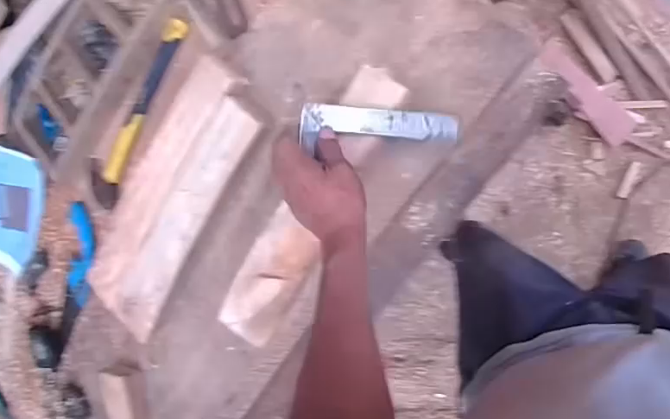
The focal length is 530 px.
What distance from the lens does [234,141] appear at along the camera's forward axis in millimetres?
711

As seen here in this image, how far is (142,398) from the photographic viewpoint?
87.0cm

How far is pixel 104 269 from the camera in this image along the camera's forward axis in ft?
2.684

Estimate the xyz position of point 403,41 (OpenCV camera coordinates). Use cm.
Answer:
(8.4, -22.7, 68.9)

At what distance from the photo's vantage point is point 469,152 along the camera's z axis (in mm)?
996

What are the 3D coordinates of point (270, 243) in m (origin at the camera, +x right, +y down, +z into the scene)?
(-0.087, 0.045, 0.706)

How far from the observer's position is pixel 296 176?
579mm

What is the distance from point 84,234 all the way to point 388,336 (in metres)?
0.890

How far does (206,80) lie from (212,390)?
19.07 inches

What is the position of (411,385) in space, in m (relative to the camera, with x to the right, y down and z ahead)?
(0.206, 0.518, 1.497)

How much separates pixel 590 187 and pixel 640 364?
1.075m

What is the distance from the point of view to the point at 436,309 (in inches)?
58.42

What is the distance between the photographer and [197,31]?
80.6cm

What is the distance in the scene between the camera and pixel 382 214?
29.30 inches

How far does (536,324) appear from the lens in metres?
0.632
